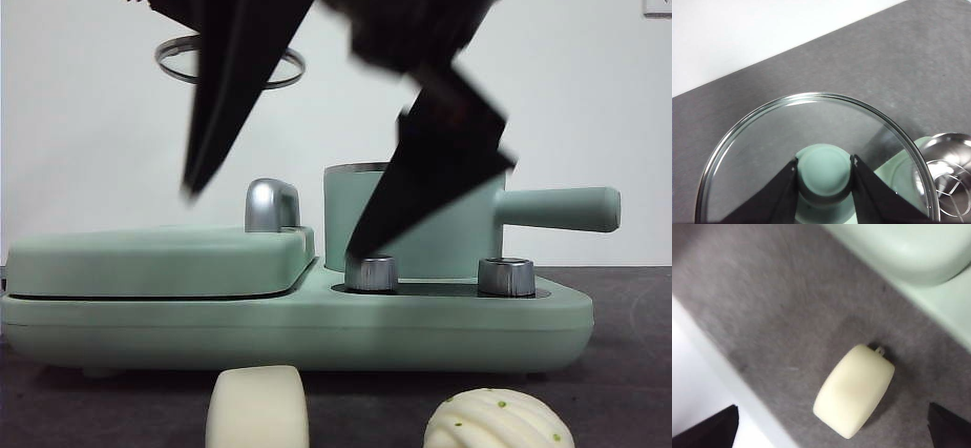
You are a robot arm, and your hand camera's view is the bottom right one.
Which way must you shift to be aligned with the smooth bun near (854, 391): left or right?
right
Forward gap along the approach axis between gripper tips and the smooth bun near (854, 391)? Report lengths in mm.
49
